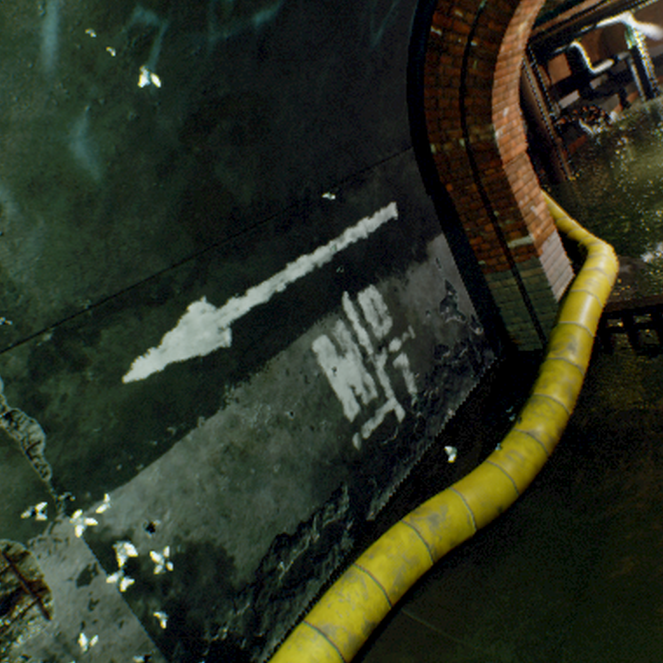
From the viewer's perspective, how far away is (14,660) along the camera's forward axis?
3005 mm

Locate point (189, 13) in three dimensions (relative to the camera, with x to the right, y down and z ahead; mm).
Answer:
(-761, -1738, 3001)

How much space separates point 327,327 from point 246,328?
2.52 ft

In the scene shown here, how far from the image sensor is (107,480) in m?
3.37

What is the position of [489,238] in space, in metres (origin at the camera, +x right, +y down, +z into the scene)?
(1.73, -1.03, 5.86)

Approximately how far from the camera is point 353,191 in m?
4.86

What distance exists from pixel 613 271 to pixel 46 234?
5.74 m

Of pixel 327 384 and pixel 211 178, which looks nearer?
pixel 211 178

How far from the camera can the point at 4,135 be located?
2.67 m

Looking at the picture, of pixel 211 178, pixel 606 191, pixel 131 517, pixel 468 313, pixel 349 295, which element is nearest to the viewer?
pixel 131 517

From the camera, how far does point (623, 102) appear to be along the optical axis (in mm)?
34587

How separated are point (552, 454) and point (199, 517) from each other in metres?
3.18

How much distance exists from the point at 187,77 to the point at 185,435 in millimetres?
2172

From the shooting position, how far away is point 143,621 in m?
3.44

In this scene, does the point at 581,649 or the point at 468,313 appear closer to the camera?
the point at 581,649

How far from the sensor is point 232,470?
12.8 feet

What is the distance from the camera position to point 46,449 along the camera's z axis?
3170 millimetres

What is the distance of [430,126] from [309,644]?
4.65 m

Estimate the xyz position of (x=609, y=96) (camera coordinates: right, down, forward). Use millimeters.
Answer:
(18349, -15479, 33804)

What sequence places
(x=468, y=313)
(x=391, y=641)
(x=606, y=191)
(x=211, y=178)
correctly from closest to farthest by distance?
(x=211, y=178), (x=391, y=641), (x=468, y=313), (x=606, y=191)

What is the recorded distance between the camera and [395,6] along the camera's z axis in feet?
14.5

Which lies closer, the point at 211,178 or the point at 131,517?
the point at 131,517

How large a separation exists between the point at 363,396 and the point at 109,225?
2.43 metres
